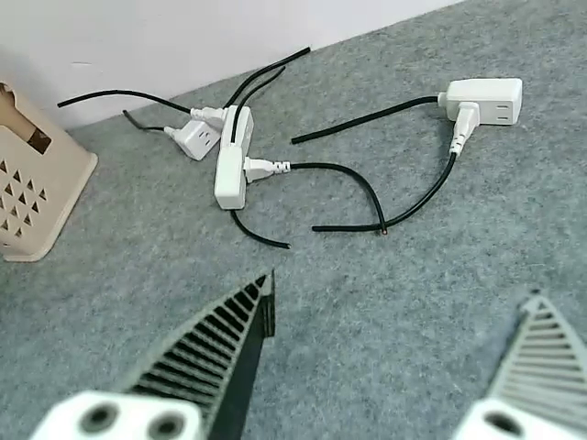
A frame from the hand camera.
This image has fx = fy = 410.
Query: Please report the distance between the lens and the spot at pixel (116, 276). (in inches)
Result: 14.4
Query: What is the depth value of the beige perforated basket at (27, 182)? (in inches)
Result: 16.1
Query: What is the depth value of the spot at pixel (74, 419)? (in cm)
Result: 7.2
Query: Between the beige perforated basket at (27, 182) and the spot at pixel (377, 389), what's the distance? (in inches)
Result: 14.8
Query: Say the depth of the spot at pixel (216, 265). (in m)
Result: 0.330
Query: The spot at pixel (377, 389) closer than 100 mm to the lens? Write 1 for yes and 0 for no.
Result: 0
